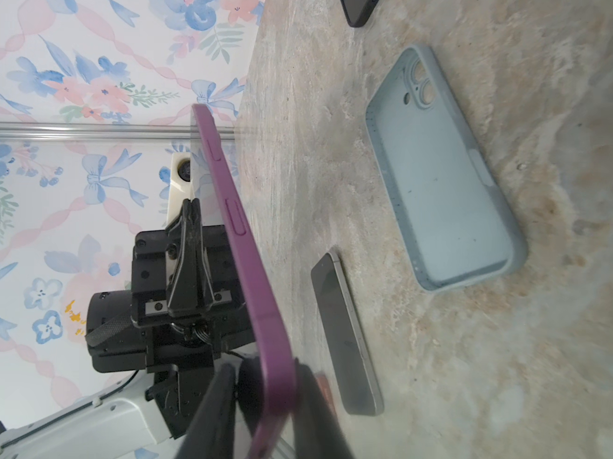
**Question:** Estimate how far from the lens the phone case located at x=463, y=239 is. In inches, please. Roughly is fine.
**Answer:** About 8 inches.

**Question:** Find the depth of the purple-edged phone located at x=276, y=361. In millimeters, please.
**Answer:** About 79 millimeters.

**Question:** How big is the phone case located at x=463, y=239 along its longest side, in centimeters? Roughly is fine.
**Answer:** About 16 centimeters.

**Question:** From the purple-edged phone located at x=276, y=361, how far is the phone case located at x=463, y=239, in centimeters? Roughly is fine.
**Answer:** About 17 centimeters.

